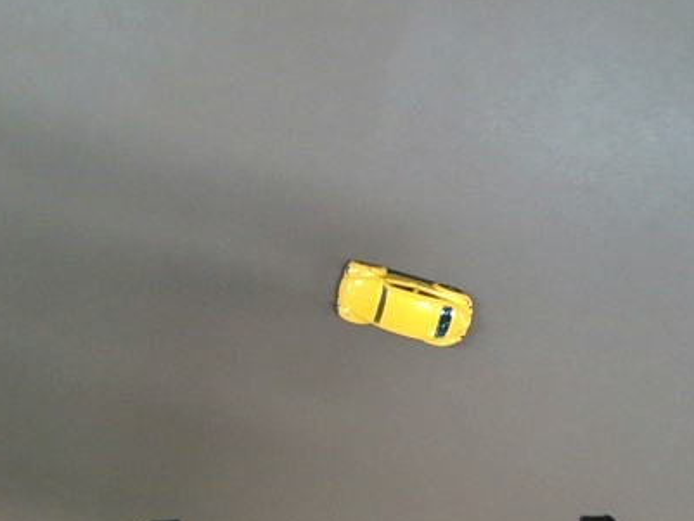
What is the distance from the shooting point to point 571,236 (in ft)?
1.65

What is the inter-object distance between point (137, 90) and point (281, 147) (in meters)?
0.12

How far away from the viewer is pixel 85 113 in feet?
1.85

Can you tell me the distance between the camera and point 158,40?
544mm

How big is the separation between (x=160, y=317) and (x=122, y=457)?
134 mm

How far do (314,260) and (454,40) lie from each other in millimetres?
201

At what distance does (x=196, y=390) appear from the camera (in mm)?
581

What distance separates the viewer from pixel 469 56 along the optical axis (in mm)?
499

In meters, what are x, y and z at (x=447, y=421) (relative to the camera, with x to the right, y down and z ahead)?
(0.083, 0.133, 0.543)

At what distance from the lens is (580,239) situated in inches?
19.76

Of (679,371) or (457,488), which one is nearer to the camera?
(679,371)

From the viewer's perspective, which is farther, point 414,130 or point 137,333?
point 137,333

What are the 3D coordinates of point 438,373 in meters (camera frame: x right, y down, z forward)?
(0.075, 0.092, 0.539)

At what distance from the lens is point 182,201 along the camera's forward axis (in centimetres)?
55.9

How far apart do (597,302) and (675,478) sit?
163 millimetres

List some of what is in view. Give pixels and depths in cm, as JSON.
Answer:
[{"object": "car", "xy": [407, 305], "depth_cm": 49.0}]

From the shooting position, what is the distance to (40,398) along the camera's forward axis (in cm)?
60.9

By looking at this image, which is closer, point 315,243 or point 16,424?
point 315,243
